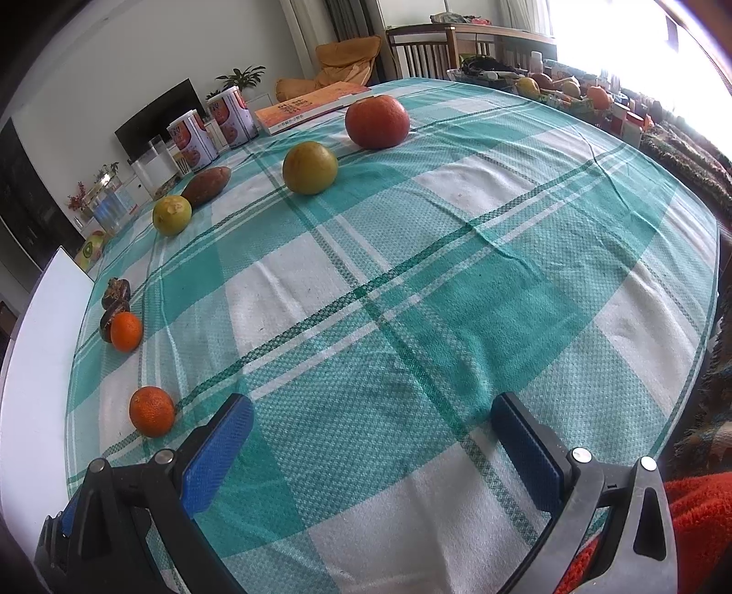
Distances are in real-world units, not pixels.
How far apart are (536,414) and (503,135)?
29.1 cm

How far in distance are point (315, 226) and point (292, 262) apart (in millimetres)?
38

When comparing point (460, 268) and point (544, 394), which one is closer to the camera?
point (544, 394)

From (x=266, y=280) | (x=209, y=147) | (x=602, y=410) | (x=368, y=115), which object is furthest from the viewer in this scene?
(x=209, y=147)

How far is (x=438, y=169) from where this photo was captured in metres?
0.217

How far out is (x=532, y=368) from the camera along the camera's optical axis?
0.371 feet

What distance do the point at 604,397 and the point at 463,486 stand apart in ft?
0.259

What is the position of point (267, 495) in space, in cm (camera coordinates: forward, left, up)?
(10.4, 4.8, -8.4)

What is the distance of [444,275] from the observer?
0.152 m

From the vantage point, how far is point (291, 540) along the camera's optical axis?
0.091 meters

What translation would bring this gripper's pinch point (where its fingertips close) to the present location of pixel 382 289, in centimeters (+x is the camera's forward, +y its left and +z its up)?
(2.7, -0.6, 5.1)

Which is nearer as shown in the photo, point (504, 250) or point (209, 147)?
point (504, 250)

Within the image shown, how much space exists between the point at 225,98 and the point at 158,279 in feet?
1.198

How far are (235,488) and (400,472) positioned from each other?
0.266 feet

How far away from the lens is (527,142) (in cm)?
22.9

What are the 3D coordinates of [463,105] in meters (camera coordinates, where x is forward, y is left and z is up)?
(0.318, -0.138, 0.311)

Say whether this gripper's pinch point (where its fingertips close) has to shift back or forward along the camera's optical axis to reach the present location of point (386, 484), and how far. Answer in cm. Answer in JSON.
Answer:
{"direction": "back", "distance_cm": 2.9}

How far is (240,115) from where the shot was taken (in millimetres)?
378

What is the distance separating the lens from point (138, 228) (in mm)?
350

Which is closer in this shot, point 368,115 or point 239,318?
point 239,318

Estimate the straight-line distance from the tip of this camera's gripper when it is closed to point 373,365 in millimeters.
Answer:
13

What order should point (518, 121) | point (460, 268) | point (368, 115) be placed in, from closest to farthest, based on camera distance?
point (460, 268)
point (368, 115)
point (518, 121)

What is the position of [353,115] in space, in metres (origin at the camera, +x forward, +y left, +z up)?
(0.235, 0.018, 0.203)

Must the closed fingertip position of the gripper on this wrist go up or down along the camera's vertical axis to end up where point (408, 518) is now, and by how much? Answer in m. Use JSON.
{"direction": "down", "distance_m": 0.045}

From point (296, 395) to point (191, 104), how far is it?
2974mm

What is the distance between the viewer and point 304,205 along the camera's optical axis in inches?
8.92

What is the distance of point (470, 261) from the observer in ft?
0.503
